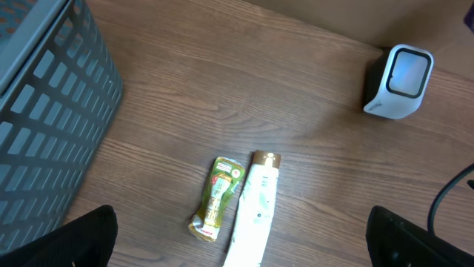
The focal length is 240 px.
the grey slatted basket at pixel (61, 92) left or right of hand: left
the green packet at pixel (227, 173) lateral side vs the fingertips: left
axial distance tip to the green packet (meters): 0.259
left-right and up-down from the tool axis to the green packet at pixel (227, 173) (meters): 0.017 left, 0.161 down
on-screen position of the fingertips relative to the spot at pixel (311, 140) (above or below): below
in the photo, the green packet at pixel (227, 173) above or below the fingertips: above
